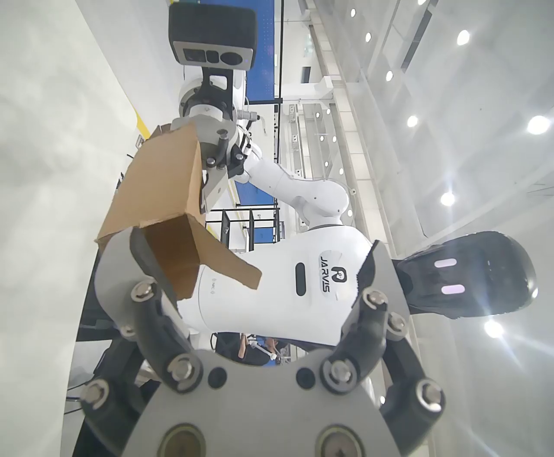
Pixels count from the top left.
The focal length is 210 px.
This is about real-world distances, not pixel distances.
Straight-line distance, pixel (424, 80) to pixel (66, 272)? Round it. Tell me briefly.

From pixel (424, 80) to pixel (66, 272) it is 530 centimetres.

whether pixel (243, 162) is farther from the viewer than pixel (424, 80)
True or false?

False

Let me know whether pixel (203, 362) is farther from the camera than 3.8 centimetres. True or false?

True

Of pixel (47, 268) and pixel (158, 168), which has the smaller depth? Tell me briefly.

Depth-wise, of pixel (47, 268) and pixel (158, 168), the nearer is pixel (158, 168).

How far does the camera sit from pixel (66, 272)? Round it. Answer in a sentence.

The estimated depth of pixel (66, 272) from the camera is 36 centimetres.

